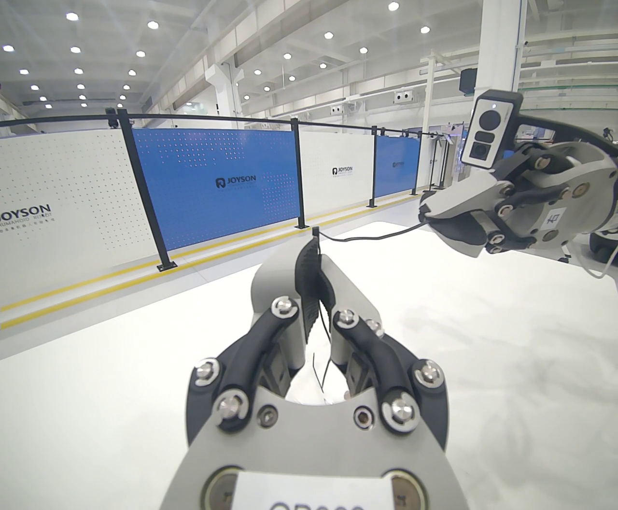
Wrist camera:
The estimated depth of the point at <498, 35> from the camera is 3.10m.
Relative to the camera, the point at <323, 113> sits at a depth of 5.43m.
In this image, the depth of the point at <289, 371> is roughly 0.10m.
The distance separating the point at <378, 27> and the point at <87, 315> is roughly 5.89m.
